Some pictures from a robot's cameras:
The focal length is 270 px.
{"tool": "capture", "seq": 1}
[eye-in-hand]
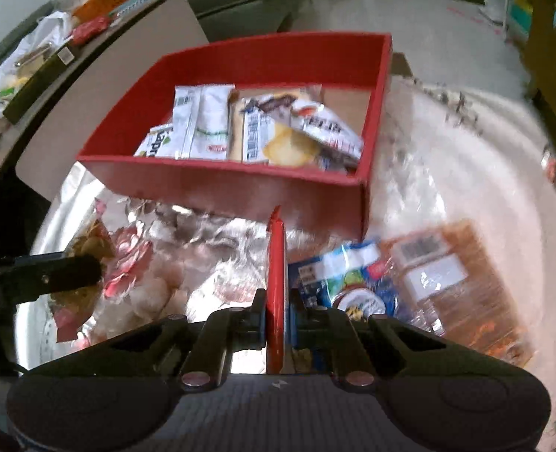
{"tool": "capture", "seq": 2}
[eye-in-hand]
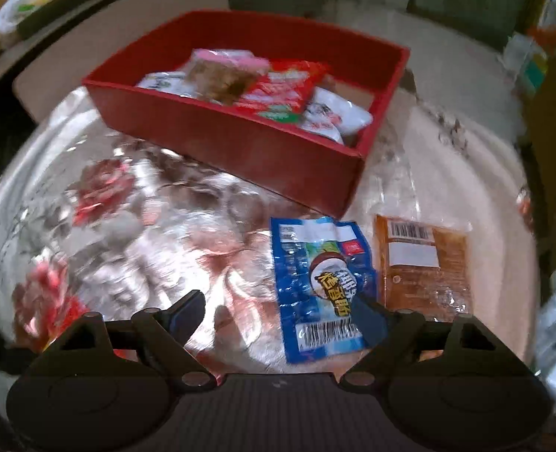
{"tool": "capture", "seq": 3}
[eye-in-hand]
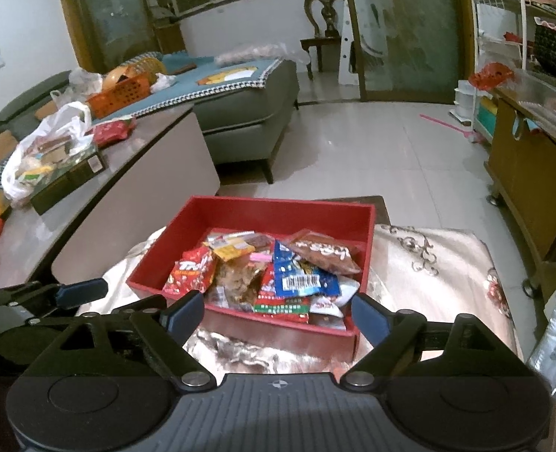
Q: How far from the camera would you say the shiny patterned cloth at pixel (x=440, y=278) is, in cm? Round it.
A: 31 cm
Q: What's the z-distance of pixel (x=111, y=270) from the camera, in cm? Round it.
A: 42 cm
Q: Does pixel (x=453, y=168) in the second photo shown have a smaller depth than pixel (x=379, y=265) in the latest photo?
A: yes
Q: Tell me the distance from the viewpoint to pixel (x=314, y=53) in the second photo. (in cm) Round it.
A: 27 cm
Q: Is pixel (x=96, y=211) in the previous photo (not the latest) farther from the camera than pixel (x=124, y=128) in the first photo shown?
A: no
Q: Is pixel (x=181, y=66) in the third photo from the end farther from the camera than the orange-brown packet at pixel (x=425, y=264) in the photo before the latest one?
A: yes
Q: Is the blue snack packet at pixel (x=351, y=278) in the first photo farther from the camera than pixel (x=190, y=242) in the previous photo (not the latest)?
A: no
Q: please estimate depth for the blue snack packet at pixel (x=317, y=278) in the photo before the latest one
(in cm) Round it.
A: 17 cm
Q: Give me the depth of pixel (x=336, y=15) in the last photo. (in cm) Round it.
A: 219 cm
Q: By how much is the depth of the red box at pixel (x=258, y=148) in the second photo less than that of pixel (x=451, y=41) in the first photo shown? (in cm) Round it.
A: 54 cm
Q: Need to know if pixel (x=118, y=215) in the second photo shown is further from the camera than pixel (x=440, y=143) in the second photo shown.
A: no
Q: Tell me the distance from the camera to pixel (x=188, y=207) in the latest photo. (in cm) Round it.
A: 43 cm
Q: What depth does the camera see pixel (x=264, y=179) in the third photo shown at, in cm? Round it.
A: 110 cm
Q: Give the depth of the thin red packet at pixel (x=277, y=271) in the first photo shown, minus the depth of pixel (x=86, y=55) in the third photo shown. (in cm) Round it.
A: -153 cm
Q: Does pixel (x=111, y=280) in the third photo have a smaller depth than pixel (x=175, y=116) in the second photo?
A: no
